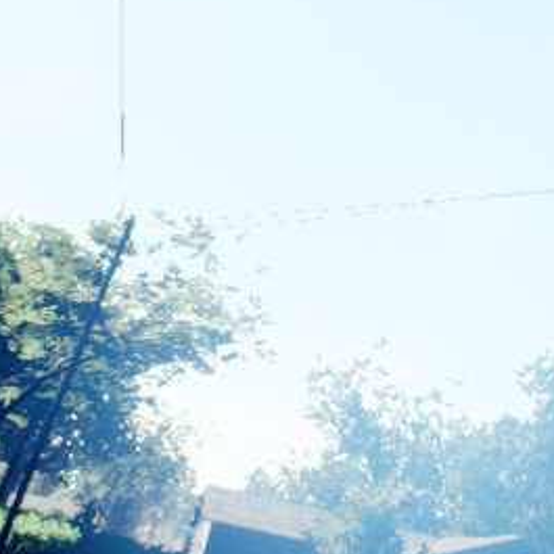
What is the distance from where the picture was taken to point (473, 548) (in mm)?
31718

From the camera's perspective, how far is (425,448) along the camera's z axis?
64.2 m

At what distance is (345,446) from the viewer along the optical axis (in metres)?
67.0

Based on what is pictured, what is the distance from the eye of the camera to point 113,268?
21375mm

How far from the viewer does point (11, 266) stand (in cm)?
7540

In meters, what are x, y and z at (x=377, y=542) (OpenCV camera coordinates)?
(3.07, 8.06, 19.18)

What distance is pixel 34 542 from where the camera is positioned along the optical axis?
114ft

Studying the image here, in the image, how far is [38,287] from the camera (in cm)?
2343

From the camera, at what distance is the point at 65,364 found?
102 ft

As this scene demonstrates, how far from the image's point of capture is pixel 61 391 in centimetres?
1986
